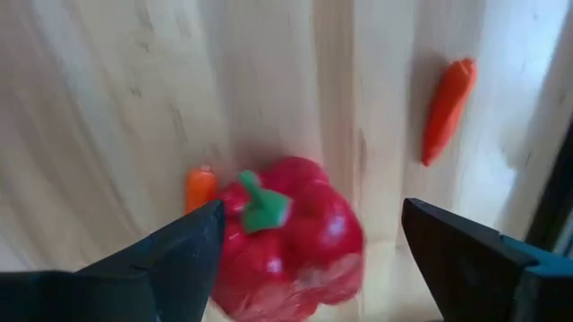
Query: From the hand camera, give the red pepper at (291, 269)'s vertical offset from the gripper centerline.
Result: Down 0.6 inches.
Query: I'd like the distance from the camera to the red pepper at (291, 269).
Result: About 4.0 inches.
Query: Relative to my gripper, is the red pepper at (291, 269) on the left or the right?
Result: Left.
